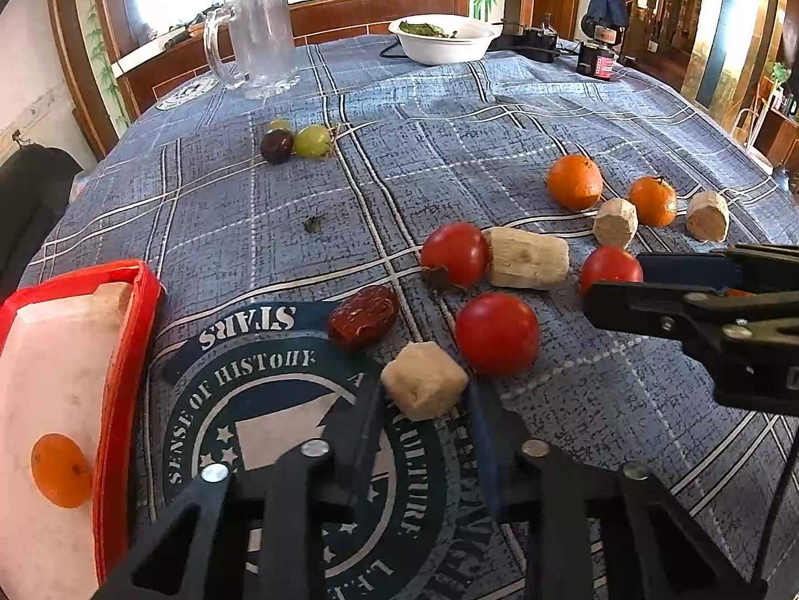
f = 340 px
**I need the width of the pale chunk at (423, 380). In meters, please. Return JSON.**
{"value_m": 0.028}

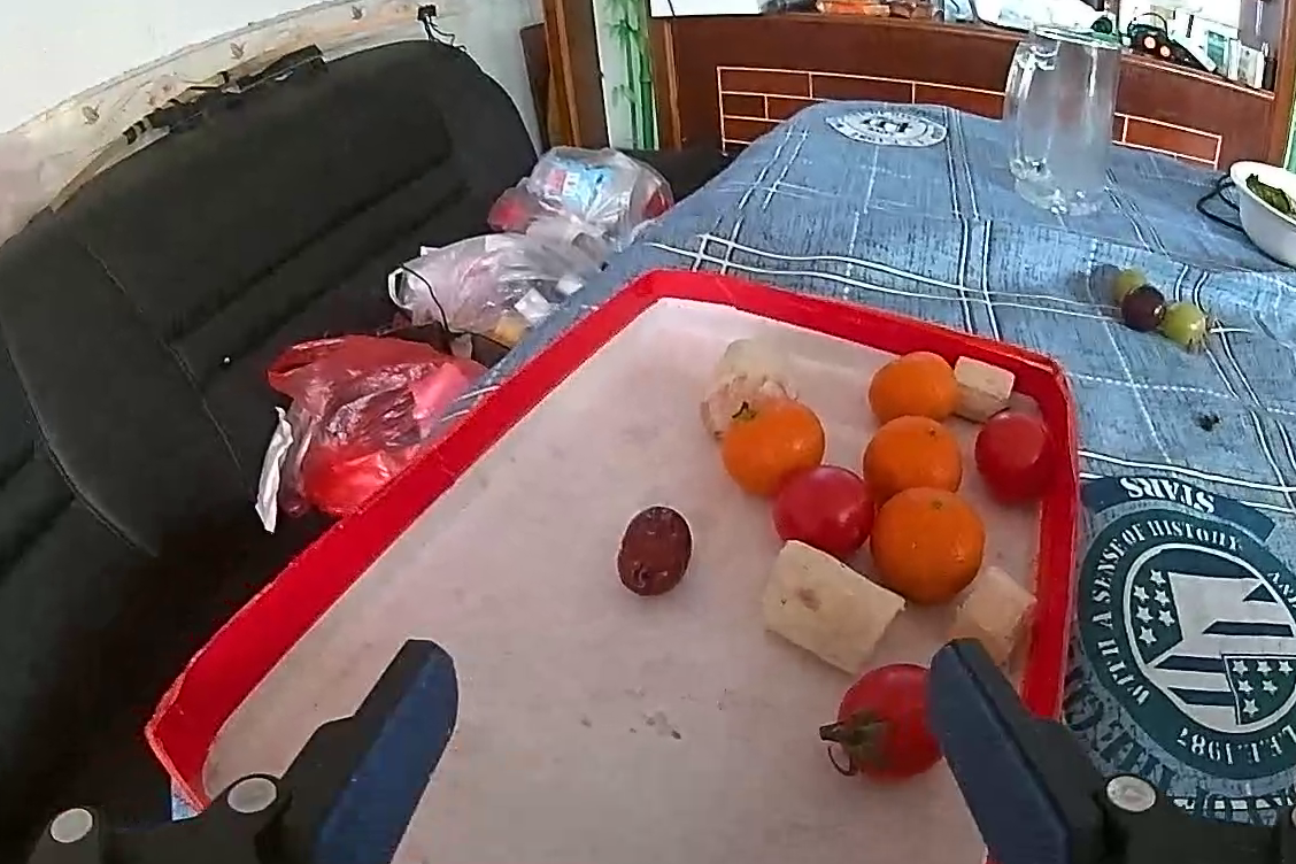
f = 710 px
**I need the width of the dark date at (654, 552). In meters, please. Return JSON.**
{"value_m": 0.021}

